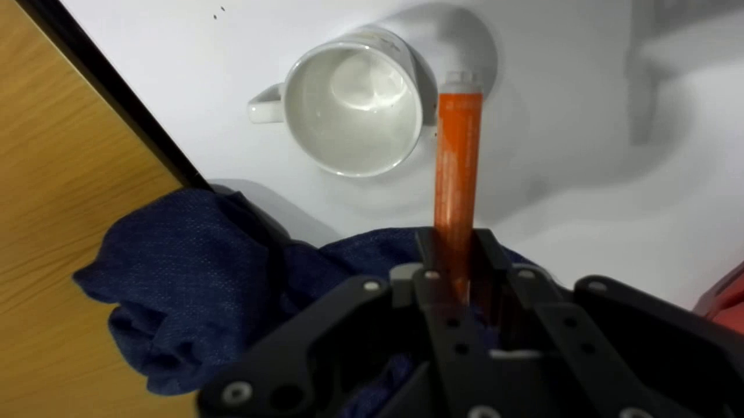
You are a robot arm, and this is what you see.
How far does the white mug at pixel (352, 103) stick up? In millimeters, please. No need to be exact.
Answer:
91 millimetres.
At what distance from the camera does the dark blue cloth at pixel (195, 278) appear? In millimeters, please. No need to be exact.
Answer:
385 millimetres.
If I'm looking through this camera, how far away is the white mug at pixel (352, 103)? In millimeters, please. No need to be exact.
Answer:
355 millimetres.
